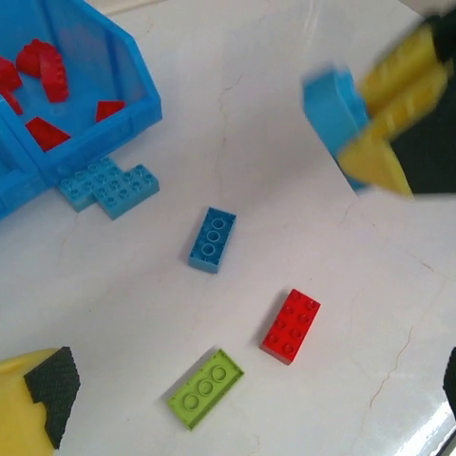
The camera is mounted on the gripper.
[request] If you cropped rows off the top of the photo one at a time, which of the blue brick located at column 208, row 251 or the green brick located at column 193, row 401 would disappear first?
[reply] The blue brick.
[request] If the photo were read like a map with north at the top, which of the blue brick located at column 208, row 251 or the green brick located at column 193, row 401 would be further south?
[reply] The green brick.
